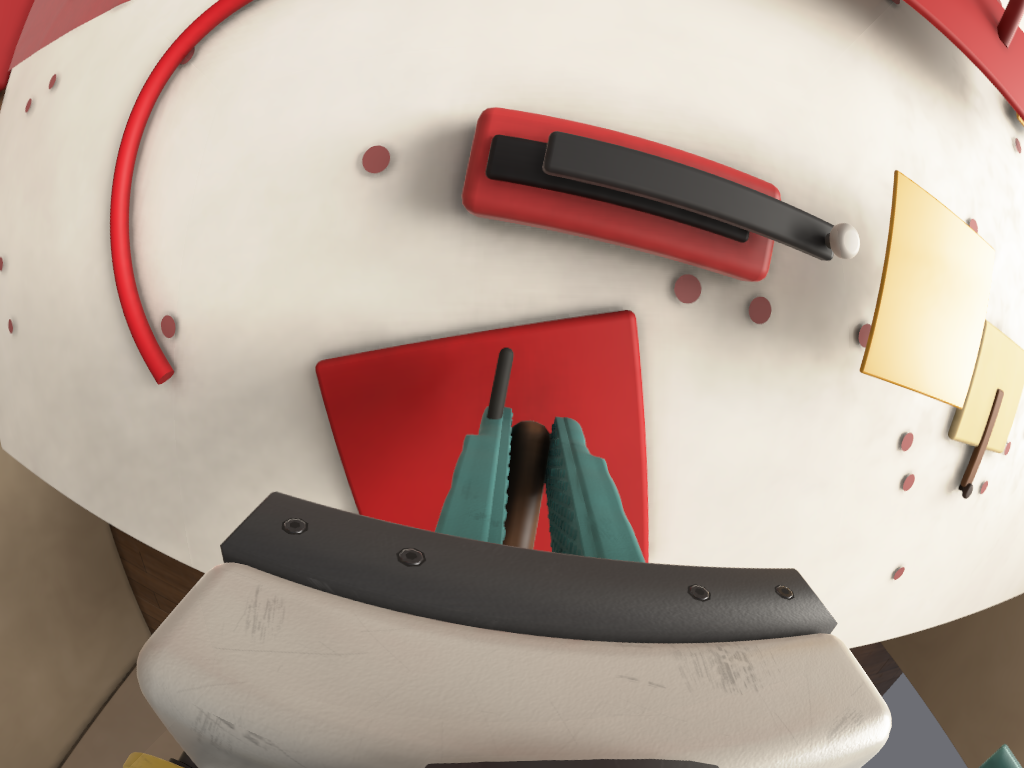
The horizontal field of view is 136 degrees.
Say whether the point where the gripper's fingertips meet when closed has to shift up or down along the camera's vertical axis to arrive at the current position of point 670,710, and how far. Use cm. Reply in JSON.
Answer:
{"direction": "down", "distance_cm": 1.8}

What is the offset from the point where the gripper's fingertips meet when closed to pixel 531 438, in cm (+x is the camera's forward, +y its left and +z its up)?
(-1.6, -0.1, 0.2)

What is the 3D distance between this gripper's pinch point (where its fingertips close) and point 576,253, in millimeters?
99

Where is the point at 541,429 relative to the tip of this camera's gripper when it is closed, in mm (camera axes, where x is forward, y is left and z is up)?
(-13, -5, 5)

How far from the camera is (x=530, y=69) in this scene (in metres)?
0.187

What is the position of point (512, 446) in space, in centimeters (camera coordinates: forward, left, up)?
(16.9, 0.0, -2.5)

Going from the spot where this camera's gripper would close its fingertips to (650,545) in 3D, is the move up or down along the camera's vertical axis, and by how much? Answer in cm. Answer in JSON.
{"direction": "down", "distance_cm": 8.4}

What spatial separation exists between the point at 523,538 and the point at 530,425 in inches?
1.76

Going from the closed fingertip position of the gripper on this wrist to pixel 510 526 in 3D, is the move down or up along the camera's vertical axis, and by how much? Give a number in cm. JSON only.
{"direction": "down", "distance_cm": 3.1}

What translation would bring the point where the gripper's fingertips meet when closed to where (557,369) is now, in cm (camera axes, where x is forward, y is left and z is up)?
(3.7, -1.7, 3.0)

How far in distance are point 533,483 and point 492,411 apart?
0.032m

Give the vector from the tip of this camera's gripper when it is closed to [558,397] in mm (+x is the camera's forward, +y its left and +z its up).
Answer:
(41, -17, 16)

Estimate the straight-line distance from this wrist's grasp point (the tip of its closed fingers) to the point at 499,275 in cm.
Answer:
8.8

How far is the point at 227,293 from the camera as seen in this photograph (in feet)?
0.733

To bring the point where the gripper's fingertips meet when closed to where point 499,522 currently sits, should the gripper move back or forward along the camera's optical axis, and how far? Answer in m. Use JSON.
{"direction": "back", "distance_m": 0.086}

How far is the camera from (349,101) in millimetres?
193

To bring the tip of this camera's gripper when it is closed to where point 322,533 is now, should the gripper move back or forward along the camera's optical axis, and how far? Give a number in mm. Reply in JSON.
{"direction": "back", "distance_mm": 120}

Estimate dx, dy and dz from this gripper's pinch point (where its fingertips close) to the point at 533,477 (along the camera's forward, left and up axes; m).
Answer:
(-0.020, -0.001, -0.013)

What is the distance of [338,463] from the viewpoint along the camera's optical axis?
25.1 cm
